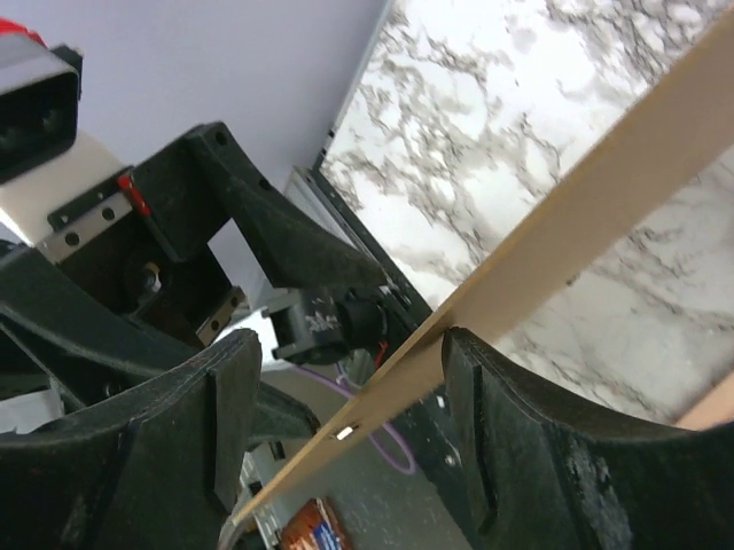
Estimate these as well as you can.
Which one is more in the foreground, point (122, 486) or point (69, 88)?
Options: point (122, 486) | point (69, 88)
point (122, 486)
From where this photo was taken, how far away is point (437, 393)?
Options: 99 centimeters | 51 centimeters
51 centimeters
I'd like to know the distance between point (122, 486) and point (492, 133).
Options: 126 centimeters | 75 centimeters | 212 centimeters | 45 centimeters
45 centimeters
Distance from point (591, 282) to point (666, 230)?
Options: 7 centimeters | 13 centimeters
7 centimeters
